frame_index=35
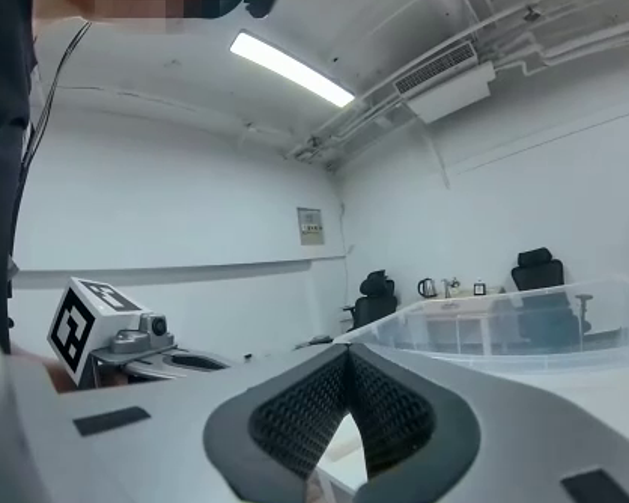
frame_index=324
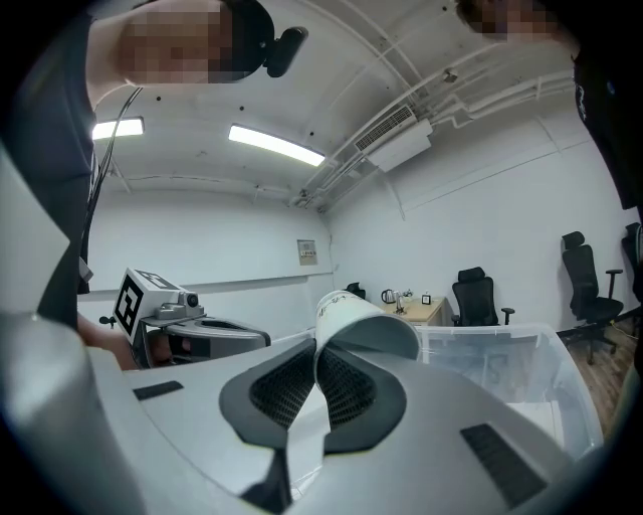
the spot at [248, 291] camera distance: 2.33 m.
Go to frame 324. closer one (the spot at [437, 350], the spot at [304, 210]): The spot at [437, 350].
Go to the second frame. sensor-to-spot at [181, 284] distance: 1.73 m.
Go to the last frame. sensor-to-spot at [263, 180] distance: 2.37 m.
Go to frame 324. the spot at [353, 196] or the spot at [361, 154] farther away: The spot at [353, 196].
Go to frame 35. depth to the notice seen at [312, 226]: 3.21 m.
